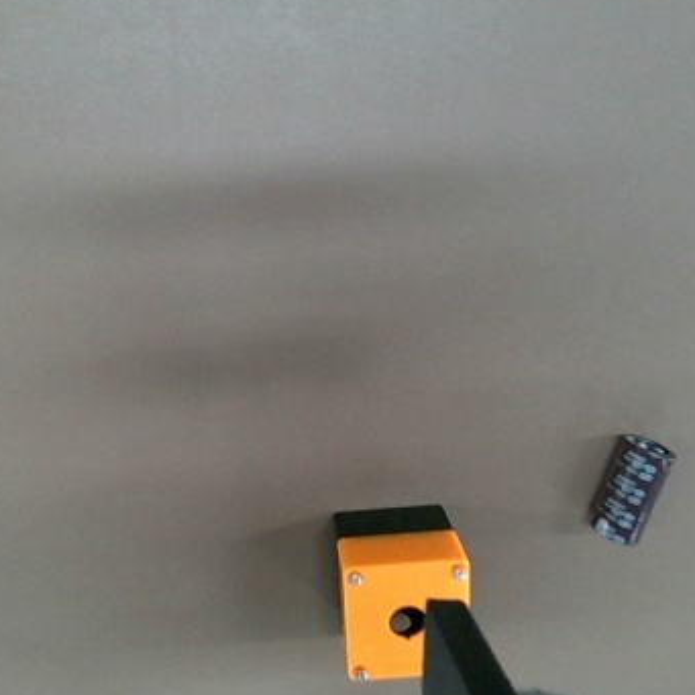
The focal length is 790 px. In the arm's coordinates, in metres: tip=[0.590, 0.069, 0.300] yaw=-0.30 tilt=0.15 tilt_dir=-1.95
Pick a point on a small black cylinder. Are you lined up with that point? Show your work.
Small black cylinder: pixel (638, 469)
Spot straight below the gripper: (233, 295)
Error right in the image ≈ 0.241 m
Error up in the image ≈ -0.106 m
Image right, in the arm's axes = (cos(yaw), sin(yaw)) = (cos(-0.30), sin(-0.30)) = (0.955, -0.296)
Image up, in the arm's axes = (-sin(yaw), cos(yaw)) = (0.296, 0.955)
Move = error right · image right + error up · image up = 0.241 · (0.955, -0.296) + (-0.106) · (0.296, 0.955) = (0.199, -0.173) m
Goal = tip + move = (0.590, 0.069) + (0.199, -0.173) = (0.789, -0.104) m
Length of the move = √(0.199² + (-0.173)²) = 0.264 m
Lined up (within 0.02 m)? 0.264 ≥ 0.02, so no
